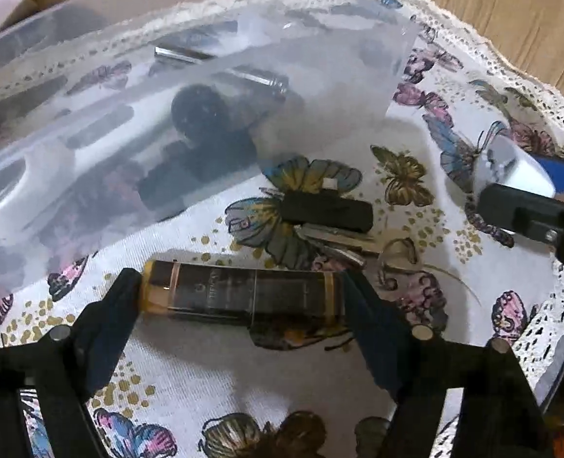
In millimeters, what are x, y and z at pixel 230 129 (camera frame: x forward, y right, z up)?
(109, -19, 38)

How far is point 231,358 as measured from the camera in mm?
108

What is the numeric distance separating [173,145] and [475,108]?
23.9 cm

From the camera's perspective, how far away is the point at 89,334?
0.218 ft

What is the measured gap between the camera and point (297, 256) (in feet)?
0.43

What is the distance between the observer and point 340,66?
0.11 metres

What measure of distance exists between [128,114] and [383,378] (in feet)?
0.35

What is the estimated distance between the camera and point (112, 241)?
122 millimetres

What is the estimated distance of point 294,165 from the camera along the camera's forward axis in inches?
6.18

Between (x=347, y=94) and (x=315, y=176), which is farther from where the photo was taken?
(x=315, y=176)

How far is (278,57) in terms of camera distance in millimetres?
90

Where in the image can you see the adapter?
(509,167)

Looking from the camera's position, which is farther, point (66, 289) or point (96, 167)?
point (66, 289)

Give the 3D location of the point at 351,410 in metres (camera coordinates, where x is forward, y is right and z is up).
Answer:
(0.102, 0.030, -0.073)

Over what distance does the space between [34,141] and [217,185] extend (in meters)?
0.09

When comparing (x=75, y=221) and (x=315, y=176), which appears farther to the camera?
(x=315, y=176)

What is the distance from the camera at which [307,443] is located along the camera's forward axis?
94mm

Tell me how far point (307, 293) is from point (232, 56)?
0.09 metres
